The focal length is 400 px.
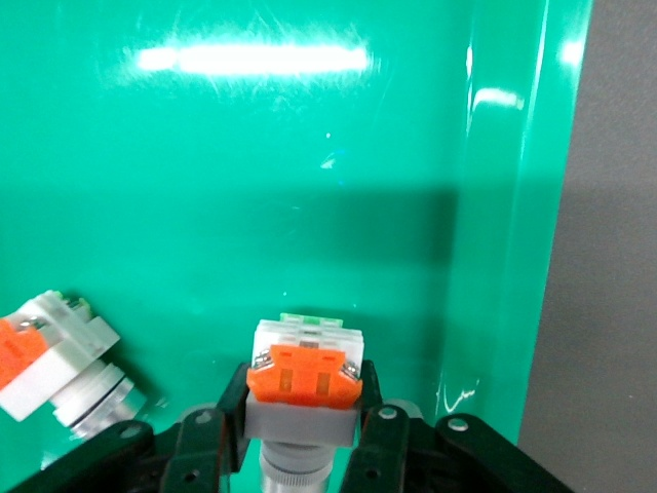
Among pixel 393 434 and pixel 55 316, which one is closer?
pixel 393 434

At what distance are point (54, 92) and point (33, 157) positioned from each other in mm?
28

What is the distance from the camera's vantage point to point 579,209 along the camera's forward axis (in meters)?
0.154

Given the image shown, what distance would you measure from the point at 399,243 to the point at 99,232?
126 mm

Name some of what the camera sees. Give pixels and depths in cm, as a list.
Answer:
- orange-red block (303,375): 12.5 cm
- green tray (257,185): 15.7 cm

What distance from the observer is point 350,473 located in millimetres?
86

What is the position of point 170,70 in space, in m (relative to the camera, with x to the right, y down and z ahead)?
(-0.060, -0.067, 0.147)

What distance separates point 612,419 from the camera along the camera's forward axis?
17.8 centimetres

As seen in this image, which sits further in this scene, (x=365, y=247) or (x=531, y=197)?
(x=365, y=247)

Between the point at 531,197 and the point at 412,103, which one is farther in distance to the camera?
the point at 412,103

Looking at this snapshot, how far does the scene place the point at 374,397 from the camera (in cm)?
13.0

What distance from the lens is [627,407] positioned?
17.6cm

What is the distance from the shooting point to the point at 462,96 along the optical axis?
0.472ft

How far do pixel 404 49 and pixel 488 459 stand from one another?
0.131m

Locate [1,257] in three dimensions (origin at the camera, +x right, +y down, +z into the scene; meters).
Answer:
(-0.144, 0.003, 0.172)

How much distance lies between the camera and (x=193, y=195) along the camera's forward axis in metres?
0.160

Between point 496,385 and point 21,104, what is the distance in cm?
21.0

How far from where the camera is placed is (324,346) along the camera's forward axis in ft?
0.426
